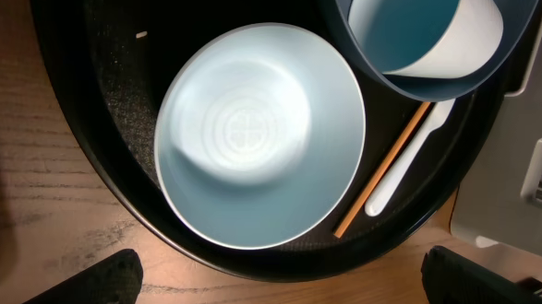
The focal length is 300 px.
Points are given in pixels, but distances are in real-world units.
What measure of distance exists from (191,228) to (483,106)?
29.8cm

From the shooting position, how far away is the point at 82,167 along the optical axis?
0.549ft

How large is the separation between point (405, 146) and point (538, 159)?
130 mm

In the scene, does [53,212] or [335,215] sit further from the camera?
[335,215]

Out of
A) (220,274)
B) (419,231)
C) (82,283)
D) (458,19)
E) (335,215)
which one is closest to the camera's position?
(82,283)

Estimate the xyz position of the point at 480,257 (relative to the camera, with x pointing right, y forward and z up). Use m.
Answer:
(0.287, 0.392, -0.145)

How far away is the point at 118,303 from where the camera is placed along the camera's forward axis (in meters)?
0.08

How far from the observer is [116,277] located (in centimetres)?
8.2

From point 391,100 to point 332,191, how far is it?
0.358 feet

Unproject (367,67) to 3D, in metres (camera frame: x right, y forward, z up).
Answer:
(0.055, 0.169, 0.048)

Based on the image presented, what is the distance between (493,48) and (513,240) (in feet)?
0.66

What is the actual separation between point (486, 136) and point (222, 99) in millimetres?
263

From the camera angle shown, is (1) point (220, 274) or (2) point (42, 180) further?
(1) point (220, 274)

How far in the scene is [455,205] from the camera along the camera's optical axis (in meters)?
0.33

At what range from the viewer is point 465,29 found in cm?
16.2

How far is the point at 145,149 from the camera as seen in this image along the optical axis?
175 millimetres

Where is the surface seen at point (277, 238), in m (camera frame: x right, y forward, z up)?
(0.004, 0.175, -0.051)

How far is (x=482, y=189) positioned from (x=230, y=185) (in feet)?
0.89

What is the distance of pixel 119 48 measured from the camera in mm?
158

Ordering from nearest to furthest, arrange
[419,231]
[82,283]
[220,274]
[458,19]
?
[82,283] < [458,19] < [220,274] < [419,231]

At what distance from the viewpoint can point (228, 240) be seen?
161 millimetres

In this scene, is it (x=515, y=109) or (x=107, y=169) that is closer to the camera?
(x=107, y=169)

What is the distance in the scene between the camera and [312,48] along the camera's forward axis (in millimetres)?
158
